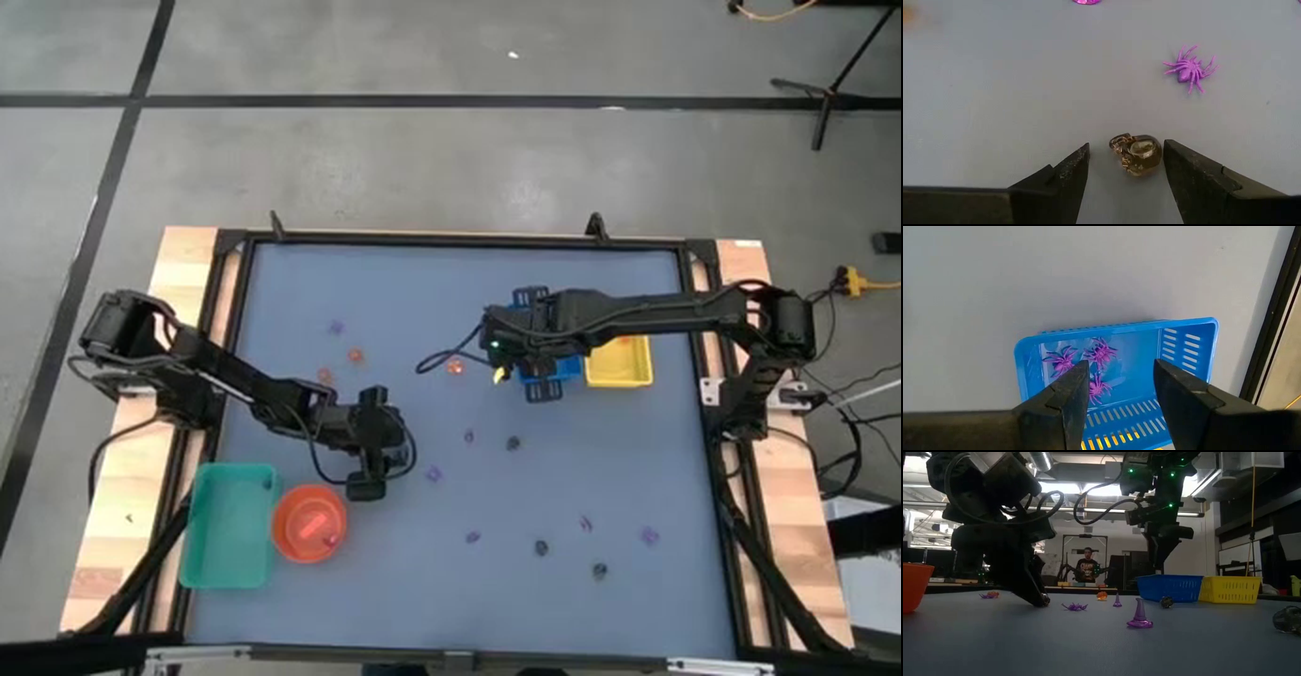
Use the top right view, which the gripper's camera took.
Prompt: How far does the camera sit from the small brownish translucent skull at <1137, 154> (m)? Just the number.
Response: 0.096

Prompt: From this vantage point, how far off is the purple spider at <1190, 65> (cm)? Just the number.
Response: 11.5

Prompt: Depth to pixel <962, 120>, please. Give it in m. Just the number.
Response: 0.103

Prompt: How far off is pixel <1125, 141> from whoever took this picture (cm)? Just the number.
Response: 9.9

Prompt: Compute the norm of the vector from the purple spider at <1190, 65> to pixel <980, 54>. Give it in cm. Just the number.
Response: 12.0

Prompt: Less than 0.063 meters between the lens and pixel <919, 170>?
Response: No

